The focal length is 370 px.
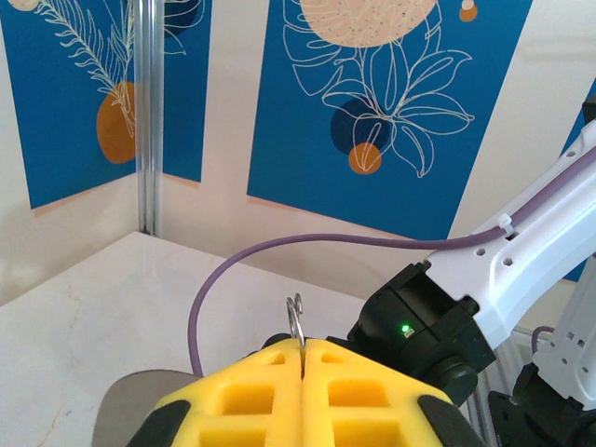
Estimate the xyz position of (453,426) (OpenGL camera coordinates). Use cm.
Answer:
(2.4, -3.1, -5.5)

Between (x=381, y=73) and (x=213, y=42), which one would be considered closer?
(x=381, y=73)

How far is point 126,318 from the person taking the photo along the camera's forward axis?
576mm

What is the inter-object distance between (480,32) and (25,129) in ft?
2.35

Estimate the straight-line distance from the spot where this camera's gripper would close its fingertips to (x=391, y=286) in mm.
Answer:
194

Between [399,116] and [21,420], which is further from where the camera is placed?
[399,116]

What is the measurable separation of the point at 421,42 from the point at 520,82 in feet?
0.56

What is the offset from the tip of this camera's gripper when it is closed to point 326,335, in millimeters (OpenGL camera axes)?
(45, -154, -521)

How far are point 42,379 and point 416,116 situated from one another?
680 mm

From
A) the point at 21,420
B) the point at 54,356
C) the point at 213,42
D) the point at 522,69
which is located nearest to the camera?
the point at 21,420

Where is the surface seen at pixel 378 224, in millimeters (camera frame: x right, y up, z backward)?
(159, -4, -732)

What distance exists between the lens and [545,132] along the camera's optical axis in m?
0.60

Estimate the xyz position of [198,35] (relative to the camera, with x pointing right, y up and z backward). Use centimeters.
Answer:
(-19.2, 36.0, -70.0)

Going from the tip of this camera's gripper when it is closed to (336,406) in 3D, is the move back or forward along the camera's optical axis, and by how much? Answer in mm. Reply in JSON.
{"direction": "back", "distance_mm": 24}

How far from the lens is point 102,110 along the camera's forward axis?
2.202 feet

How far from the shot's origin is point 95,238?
736mm

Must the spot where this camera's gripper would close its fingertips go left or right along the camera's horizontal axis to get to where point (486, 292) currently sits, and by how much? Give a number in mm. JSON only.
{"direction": "right", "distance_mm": 122}

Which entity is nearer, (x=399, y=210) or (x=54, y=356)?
(x=54, y=356)

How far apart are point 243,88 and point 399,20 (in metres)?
0.30

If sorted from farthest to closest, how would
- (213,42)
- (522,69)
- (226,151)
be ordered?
(226,151)
(213,42)
(522,69)

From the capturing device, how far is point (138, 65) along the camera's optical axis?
2.369 feet

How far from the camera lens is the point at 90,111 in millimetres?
646

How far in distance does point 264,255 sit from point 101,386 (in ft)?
1.42

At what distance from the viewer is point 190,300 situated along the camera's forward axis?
2.098 ft

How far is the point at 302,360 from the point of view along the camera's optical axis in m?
0.08

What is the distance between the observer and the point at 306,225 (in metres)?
0.78

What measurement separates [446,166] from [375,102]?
0.17 meters
